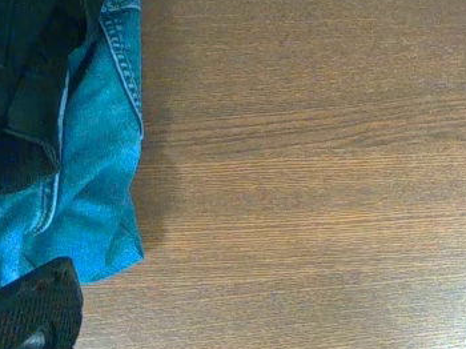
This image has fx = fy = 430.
(1) How far in the gripper's pointing direction does the blue denim jeans seen at column 100, row 192 lie beyond the fingertips? I need it in meters.
Solution: ~0.178 m
(2) How far do I need to slide sideways to line up with the blue denim jeans seen at column 100, row 192? I need it in meters.
Solution: left by 0.134 m
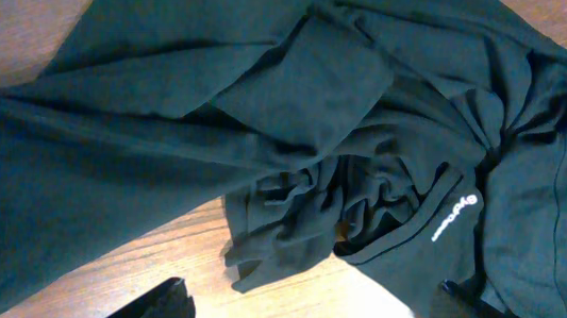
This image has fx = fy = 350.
(3) How far in the gripper's pointing direction does the white logo seen at column 454, row 215 lie beyond the fingertips? I need it in meters.
Solution: ~0.173 m
(4) How far do I need to slide sideways to line up with the white logo seen at column 454, row 215? I need it in meters.
Solution: right by 0.118 m
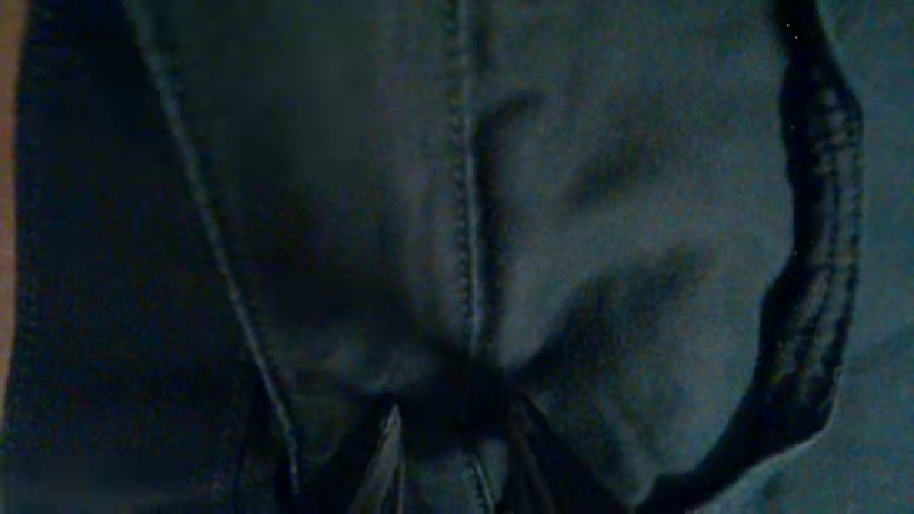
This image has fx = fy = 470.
(5) How far in the gripper's pointing direction does the trousers seen at column 573, row 214 lie beyond the fingertips? I need it in meters.
Solution: ~0.025 m
(6) How far do I need to slide sideways to line up with the trousers seen at column 573, row 214? I need it in meters.
Solution: right by 0.026 m
